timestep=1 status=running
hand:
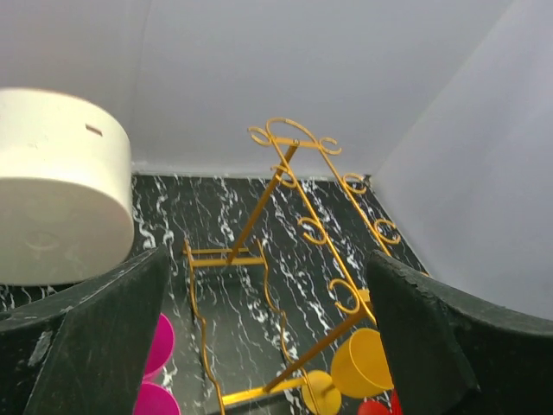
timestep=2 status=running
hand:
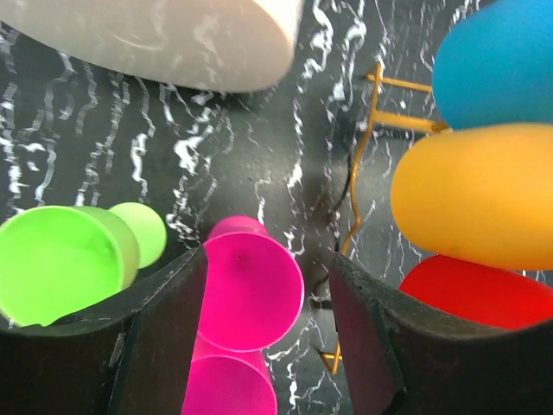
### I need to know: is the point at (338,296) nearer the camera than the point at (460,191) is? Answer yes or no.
Yes

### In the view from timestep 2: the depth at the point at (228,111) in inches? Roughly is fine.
Approx. 15 inches

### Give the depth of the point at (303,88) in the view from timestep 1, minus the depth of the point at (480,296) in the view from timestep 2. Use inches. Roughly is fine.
24 inches

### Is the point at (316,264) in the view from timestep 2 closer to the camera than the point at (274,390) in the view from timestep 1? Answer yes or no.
Yes

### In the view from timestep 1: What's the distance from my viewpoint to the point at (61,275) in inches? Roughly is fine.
Approx. 20 inches

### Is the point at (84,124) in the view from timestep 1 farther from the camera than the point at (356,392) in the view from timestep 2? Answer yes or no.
Yes

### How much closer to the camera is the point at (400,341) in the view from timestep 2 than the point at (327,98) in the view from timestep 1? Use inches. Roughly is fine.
31 inches

